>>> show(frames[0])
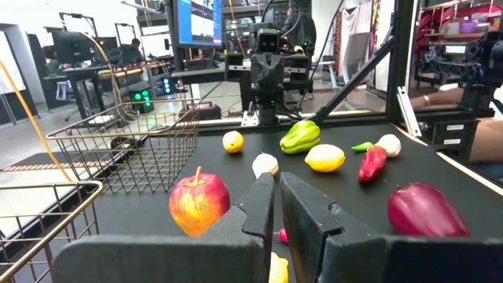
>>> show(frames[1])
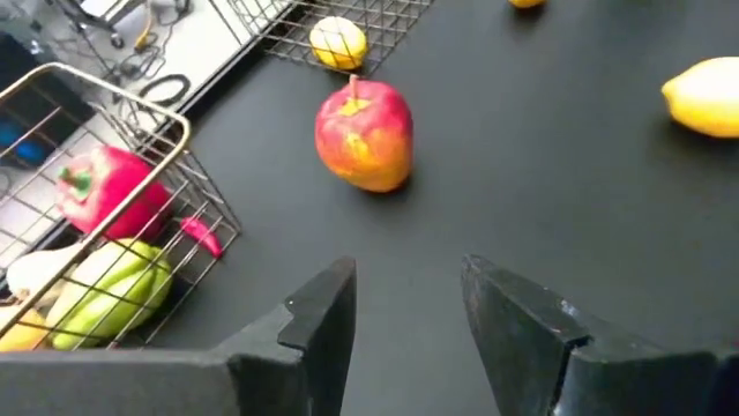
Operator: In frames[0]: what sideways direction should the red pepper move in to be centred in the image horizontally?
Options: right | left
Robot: left
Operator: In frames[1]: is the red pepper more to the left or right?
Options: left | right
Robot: left
